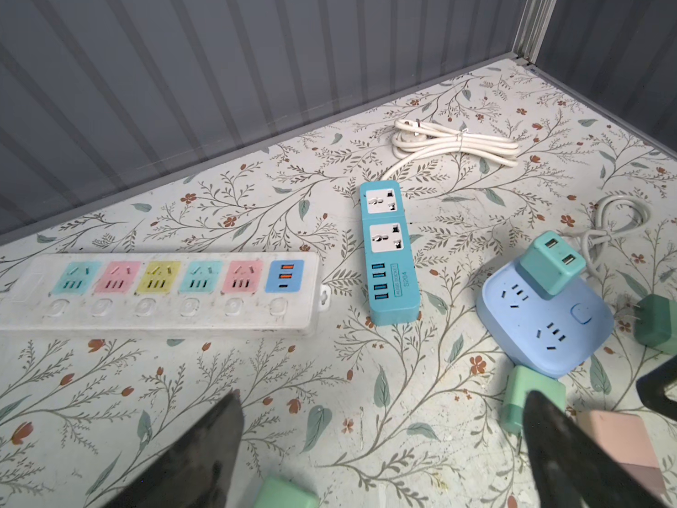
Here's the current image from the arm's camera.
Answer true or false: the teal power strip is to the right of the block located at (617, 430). false
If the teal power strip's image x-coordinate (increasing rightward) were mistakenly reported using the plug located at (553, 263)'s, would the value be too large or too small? too large
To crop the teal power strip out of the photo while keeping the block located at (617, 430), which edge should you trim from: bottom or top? top
